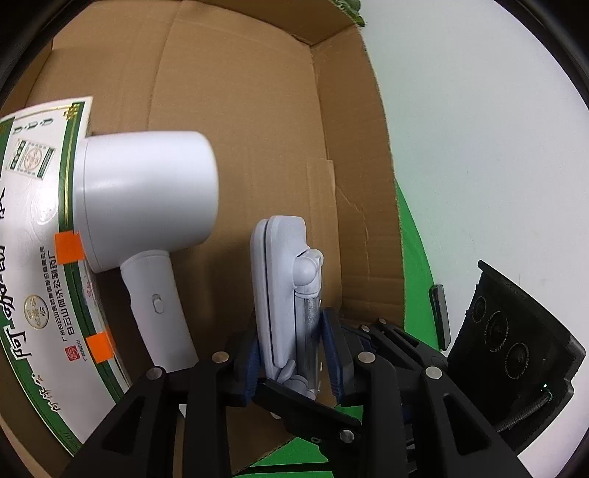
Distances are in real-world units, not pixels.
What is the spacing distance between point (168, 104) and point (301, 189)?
129mm

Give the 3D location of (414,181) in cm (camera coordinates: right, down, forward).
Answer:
(33.7, -19.8, 55.4)

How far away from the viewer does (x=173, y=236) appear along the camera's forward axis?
8.1cm

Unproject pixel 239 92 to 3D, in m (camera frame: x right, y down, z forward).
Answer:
(-0.043, -0.126, 0.144)

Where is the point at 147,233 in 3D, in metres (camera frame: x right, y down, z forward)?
(-0.054, -0.007, 0.071)

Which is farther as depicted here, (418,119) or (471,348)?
(418,119)

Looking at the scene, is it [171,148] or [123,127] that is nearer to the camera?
[171,148]

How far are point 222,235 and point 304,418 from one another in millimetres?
115

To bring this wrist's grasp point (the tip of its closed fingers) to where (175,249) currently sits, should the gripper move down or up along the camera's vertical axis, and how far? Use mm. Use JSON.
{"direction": "up", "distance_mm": 36}

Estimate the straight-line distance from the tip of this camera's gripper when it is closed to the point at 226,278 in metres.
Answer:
0.048

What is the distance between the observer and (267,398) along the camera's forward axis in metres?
0.086

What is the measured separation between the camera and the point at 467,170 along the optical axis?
17.43 inches

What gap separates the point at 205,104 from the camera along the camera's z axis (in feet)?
0.415

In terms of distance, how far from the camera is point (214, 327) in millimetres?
134

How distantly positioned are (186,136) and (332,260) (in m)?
0.175

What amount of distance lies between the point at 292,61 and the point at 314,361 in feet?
0.893

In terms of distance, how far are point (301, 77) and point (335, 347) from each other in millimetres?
250

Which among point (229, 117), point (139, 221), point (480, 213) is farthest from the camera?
point (480, 213)

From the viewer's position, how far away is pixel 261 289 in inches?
3.60

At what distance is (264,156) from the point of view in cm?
16.5

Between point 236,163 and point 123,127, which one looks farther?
point 236,163

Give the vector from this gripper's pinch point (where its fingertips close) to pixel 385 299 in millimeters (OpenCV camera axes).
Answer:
(82, 7, 60)

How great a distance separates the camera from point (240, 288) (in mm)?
150

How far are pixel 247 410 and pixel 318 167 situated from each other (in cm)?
22.2

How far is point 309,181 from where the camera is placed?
0.199 metres

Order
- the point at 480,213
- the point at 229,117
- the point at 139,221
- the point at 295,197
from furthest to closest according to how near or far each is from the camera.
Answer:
the point at 480,213 > the point at 295,197 > the point at 229,117 > the point at 139,221

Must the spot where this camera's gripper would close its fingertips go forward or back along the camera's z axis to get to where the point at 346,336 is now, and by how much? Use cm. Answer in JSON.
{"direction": "back", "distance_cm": 3.0}
